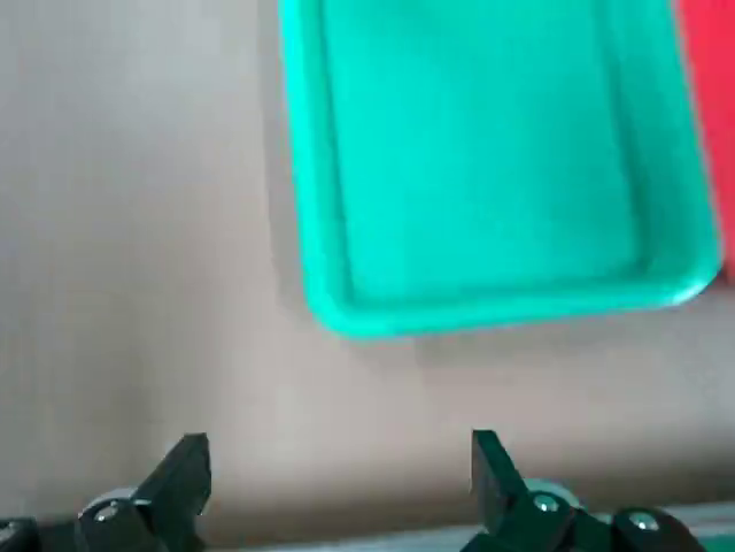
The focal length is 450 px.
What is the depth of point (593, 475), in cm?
29.4
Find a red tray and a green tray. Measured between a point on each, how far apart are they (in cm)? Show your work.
Red tray: pixel (708, 20), depth ≈ 32.5 cm
Green tray: pixel (498, 163), depth ≈ 32.1 cm
Difference across the image ≈ 18.7 cm
Depth difference = 32.5 - 32.1 = 0.4 cm
Total distance = sqrt(difference across the image^2 + depth difference^2) = sqrt(18.7^2 + 0.4^2) = 18.7 cm
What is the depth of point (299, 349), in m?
0.314
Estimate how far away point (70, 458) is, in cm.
31.4
